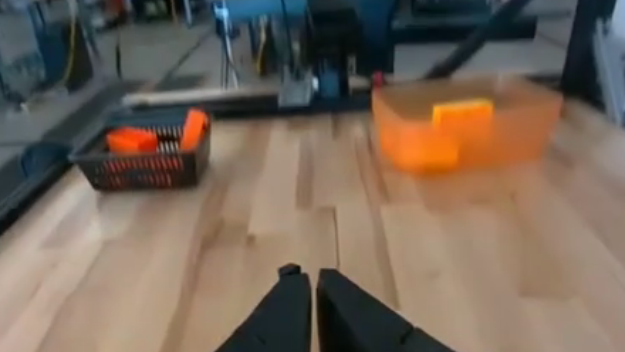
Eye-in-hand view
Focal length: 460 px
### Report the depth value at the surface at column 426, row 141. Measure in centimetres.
51.1 centimetres

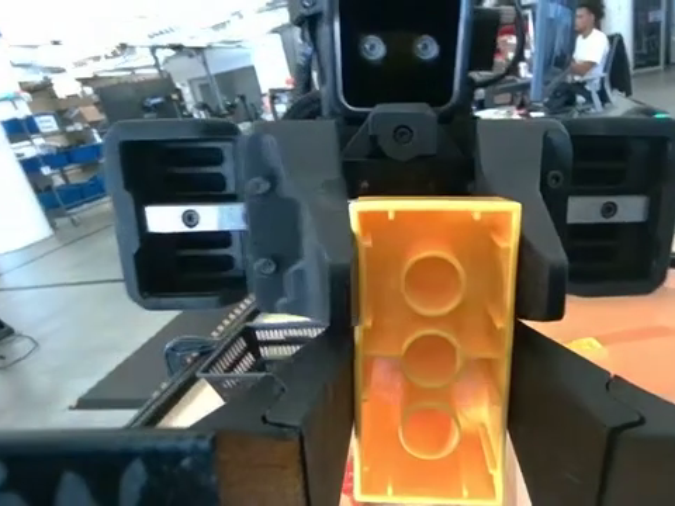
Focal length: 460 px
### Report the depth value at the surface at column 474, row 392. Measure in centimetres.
8.9 centimetres

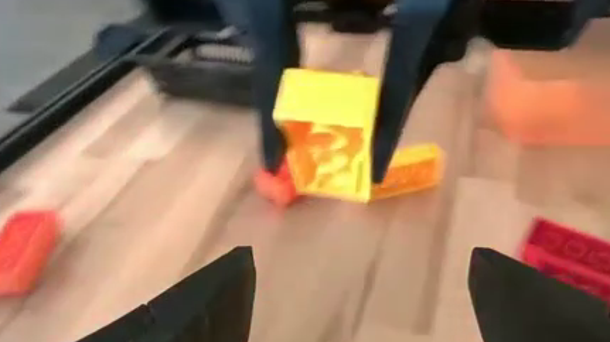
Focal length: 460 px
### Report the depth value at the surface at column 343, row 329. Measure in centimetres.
28.1 centimetres

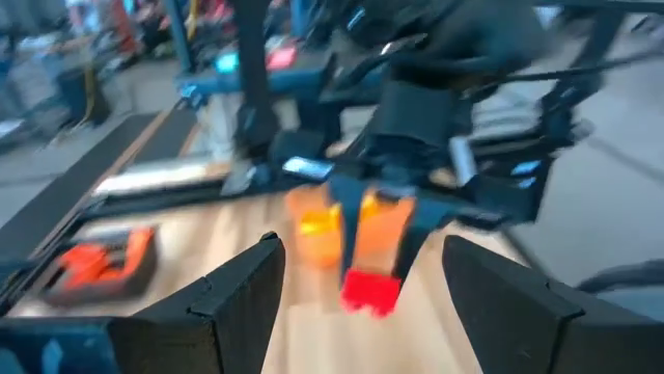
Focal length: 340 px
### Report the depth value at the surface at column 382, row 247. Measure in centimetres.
49.7 centimetres

